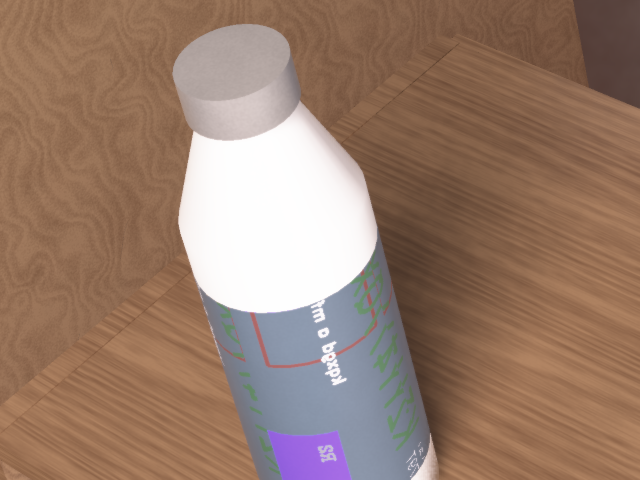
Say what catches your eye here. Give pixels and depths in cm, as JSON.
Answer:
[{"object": "bottle", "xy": [293, 272], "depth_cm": 71.6}]

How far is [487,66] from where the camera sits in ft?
3.054

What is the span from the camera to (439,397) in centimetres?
82.2

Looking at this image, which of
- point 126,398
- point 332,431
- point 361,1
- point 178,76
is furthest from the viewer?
point 361,1

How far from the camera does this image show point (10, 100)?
129.7cm

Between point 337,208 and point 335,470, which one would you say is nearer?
point 337,208

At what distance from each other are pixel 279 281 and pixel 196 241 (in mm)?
24

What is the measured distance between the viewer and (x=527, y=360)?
826 millimetres

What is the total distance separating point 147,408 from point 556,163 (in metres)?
0.153

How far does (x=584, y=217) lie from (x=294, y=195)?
0.590ft

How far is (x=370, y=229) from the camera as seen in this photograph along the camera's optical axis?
28.79 inches

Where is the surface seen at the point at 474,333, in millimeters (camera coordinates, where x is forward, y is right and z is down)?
(839, 46, 28)

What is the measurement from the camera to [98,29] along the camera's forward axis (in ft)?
4.325

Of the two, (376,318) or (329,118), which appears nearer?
(376,318)

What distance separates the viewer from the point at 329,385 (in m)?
0.743

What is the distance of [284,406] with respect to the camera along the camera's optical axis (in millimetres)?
749

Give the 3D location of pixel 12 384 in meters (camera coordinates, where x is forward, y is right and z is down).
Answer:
(1.369, -0.149, 0.070)
